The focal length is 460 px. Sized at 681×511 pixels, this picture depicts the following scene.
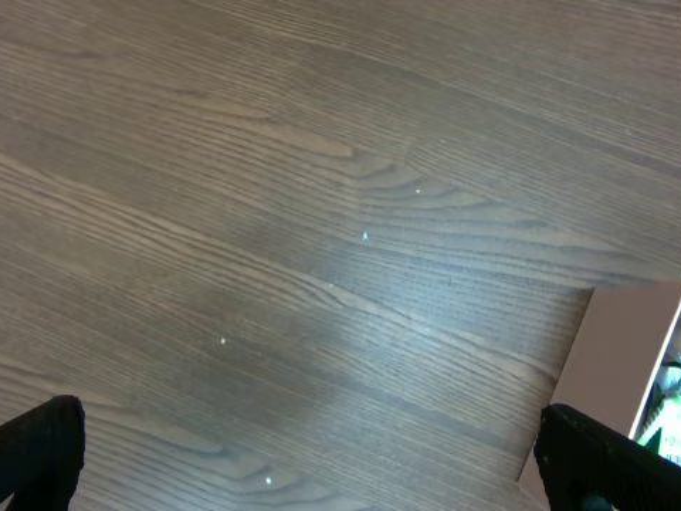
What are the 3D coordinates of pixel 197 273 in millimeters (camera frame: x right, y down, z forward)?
(-126, 16, 400)

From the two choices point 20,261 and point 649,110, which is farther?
point 649,110

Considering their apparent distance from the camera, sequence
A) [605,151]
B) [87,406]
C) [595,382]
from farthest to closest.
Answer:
[605,151]
[87,406]
[595,382]

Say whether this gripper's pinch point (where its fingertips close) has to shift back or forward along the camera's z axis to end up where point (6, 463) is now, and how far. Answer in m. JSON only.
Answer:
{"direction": "back", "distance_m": 0.027}

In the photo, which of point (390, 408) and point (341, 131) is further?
point (341, 131)

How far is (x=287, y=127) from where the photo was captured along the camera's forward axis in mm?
421

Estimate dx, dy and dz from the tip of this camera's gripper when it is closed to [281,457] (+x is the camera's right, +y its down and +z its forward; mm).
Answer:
(-44, 137, 291)

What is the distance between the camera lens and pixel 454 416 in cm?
39.9

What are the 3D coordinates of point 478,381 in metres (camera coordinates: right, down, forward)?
(0.119, 0.108, 0.404)

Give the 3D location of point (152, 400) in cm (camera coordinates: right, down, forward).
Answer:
(-16.1, 12.5, 38.5)

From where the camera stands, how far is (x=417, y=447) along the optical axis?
0.394 metres

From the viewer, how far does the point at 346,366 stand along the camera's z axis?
39.8 cm

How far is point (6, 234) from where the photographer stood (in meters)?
0.394

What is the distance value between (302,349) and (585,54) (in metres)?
0.381

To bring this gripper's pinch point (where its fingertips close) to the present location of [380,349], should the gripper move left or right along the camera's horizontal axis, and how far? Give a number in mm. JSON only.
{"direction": "right", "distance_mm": 41}

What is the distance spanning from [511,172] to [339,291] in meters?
0.191

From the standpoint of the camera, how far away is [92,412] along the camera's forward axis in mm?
381

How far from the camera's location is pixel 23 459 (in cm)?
7.2

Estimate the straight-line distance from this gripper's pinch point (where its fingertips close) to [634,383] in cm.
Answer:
30.7

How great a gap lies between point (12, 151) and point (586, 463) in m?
0.489

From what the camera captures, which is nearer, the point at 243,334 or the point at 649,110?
the point at 243,334

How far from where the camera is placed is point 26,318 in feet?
1.268

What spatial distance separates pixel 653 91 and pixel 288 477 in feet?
1.585

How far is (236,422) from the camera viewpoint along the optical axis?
1.271 feet

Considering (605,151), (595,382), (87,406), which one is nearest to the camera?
(595,382)

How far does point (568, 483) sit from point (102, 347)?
39.2cm

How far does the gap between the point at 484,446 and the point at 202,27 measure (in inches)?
17.95
